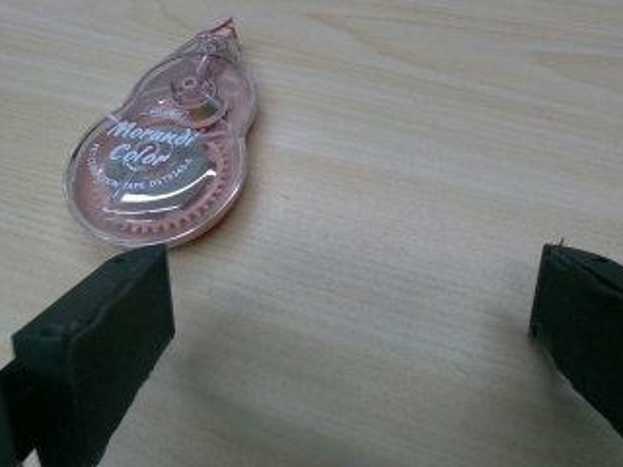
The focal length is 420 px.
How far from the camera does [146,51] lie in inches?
6.59

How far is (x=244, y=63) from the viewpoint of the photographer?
161 mm

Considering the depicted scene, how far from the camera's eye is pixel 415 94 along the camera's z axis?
14.7 centimetres

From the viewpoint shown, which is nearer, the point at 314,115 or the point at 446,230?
the point at 446,230

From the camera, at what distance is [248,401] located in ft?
0.327

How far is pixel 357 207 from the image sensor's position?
0.410ft

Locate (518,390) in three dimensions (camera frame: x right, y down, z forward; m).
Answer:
(0.048, 0.036, 0.098)

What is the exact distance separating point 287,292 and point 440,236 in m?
0.046

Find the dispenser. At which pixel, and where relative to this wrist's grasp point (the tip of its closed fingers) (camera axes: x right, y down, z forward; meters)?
[162,158], offset (-0.052, -0.028, 0.007)

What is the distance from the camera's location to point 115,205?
0.117 metres

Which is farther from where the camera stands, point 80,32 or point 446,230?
point 80,32

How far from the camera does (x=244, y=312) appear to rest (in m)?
0.111

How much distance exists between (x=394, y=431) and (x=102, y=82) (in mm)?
155

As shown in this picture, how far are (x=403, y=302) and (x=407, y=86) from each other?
0.081m

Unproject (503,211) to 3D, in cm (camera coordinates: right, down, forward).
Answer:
(5.5, -0.6, 12.2)

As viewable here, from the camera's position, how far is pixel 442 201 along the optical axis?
0.124m

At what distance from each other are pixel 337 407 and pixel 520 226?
0.071 metres

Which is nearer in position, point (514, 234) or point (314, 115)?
point (514, 234)
